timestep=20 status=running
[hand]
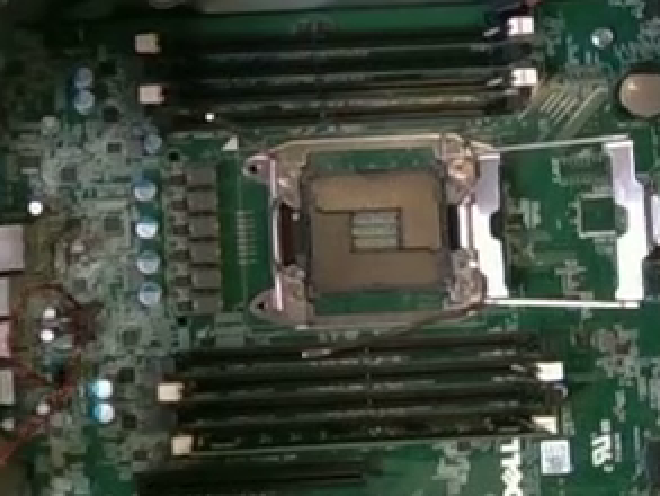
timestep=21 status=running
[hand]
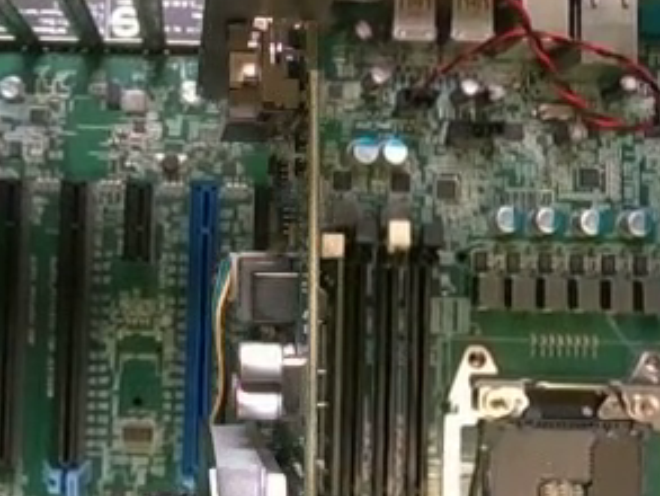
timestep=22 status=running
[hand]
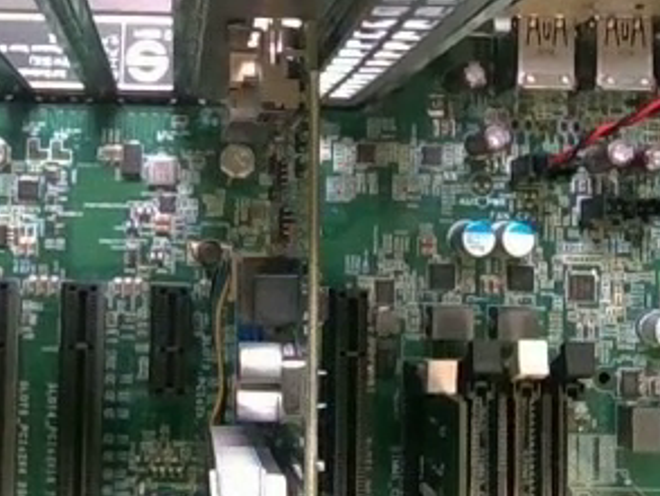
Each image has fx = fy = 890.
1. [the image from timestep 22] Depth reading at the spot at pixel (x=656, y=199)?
0.220 m
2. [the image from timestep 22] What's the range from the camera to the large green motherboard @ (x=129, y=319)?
0.209 m
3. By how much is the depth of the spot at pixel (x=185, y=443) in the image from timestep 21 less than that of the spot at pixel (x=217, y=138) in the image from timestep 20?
0.078 m
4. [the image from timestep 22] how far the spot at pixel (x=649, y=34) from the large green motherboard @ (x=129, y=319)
0.136 m
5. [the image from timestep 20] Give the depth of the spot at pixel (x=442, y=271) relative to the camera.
0.370 m
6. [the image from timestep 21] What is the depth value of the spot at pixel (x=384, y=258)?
0.286 m
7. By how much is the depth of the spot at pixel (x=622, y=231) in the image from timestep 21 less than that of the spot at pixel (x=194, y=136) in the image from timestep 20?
0.054 m
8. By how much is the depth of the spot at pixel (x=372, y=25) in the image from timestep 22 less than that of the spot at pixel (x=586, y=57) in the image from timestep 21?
0.134 m
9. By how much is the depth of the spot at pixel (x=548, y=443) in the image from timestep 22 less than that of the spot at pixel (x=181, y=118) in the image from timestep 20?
0.132 m
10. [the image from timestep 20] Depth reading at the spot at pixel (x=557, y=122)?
0.380 m
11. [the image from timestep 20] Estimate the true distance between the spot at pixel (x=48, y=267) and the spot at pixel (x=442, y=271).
0.158 m
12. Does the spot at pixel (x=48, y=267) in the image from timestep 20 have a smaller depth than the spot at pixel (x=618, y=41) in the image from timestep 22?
no
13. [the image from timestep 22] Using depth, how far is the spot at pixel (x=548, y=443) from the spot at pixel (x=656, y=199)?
0.062 m
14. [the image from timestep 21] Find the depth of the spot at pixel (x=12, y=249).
0.267 m
